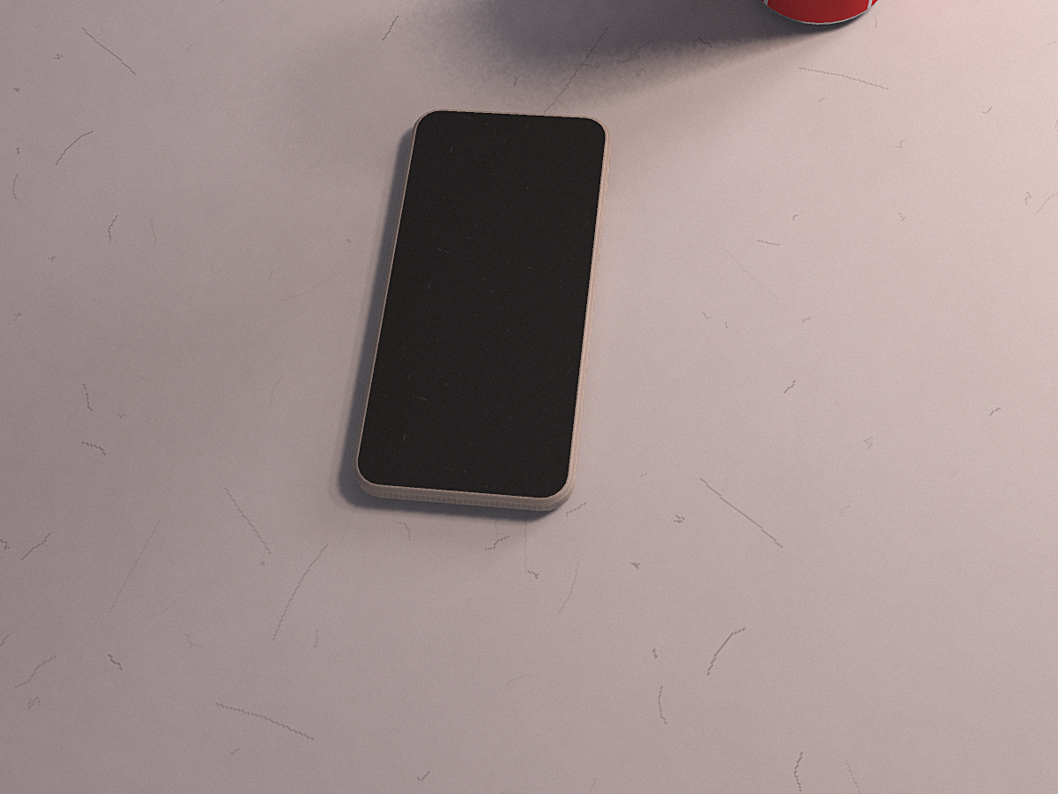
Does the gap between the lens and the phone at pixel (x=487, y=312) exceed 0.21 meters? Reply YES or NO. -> YES
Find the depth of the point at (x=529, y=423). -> I'd say 0.450 meters.
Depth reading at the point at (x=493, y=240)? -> It's 0.480 meters away.
